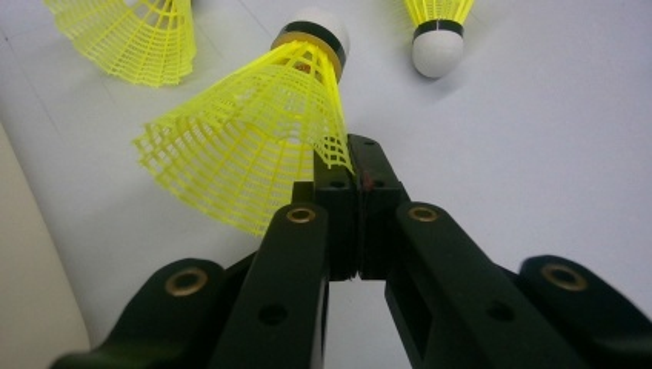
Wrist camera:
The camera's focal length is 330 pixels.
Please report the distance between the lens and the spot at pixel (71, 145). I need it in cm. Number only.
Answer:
16.0
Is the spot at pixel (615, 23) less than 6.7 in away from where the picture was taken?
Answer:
no
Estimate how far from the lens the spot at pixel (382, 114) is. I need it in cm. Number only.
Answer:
18.2
